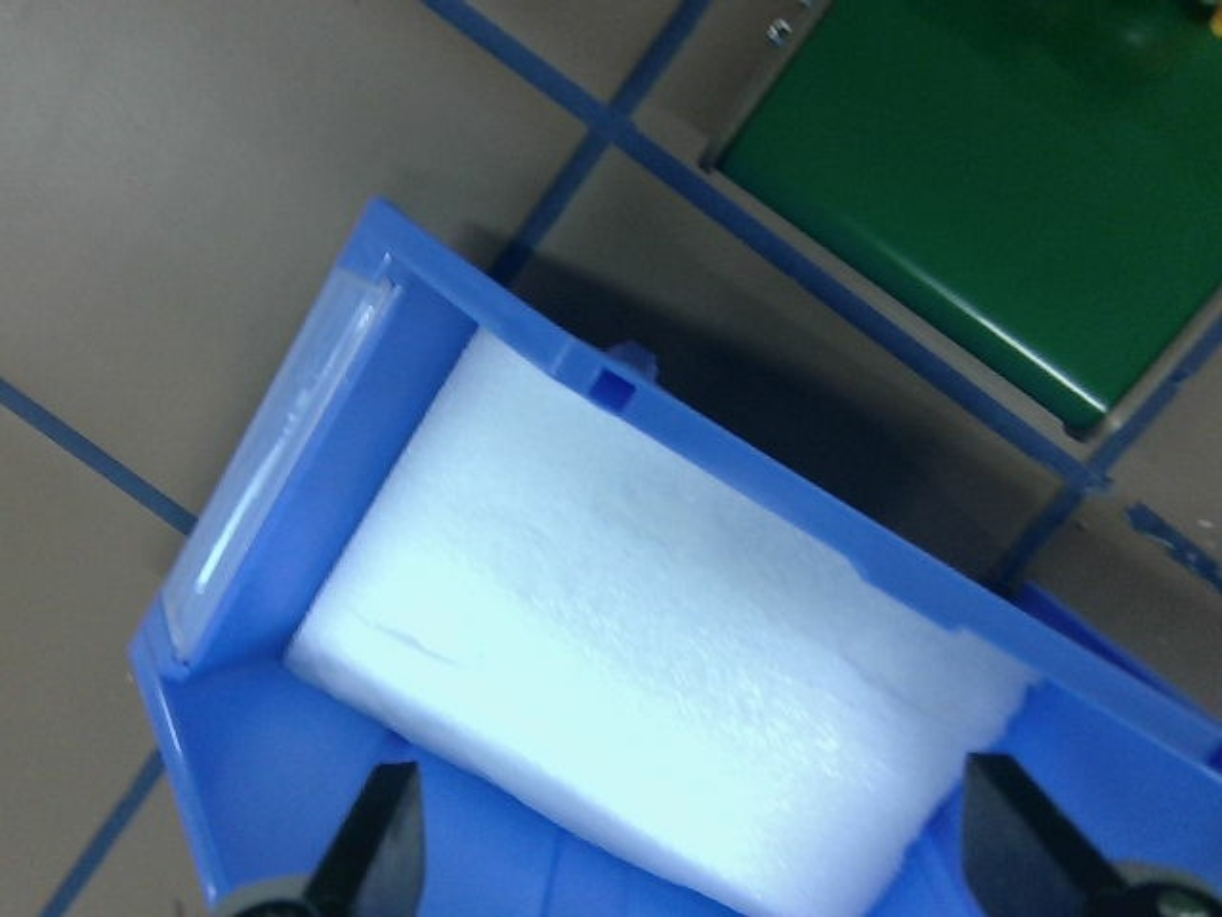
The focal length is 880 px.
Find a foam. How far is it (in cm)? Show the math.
Position in the image: (554, 602)
Edge pixels: (378, 495), (919, 830)
Span in pixels = sqrt((919 - 378)**2 + (830 - 495)**2) = 636 px
True span ~ 25.2 cm
Depth = focal length * true span / span in pixels = 880 * 25.2 / 636 = 34.9 cm
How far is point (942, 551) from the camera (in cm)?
36.6
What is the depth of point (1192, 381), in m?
0.352
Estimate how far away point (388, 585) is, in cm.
35.0
